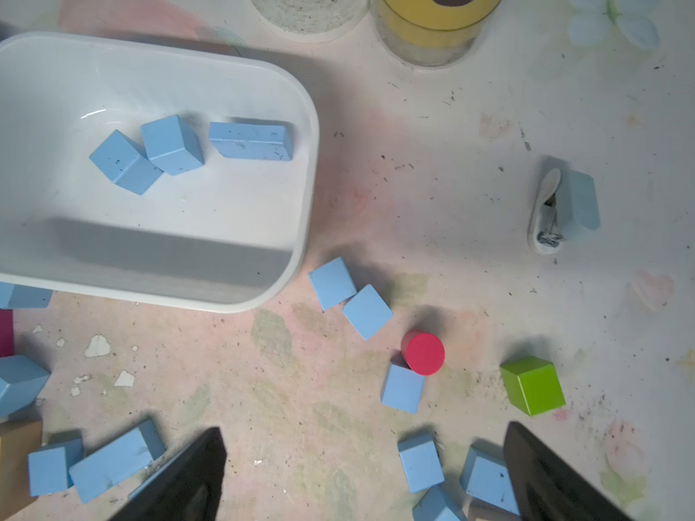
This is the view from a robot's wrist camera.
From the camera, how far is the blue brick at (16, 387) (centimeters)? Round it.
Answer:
Looks like 23 cm.
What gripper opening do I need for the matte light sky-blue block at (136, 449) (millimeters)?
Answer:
Approximately 29 mm.
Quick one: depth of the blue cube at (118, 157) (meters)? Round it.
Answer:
Somewhere near 0.24 m.
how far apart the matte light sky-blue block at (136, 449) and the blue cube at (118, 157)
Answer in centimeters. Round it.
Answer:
Straight line: 22 cm.
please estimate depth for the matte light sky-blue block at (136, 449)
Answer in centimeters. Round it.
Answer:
It's about 23 cm away.
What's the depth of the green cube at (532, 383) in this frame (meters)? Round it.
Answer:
0.22 m from the camera.
